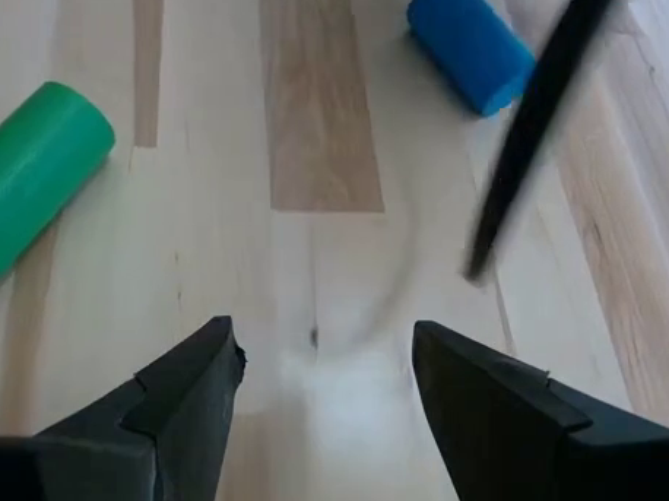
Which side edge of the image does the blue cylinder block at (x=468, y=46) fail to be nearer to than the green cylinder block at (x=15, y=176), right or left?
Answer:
Left.
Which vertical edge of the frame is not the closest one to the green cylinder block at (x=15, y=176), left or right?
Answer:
Right.
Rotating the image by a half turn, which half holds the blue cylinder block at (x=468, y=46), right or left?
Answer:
Left.
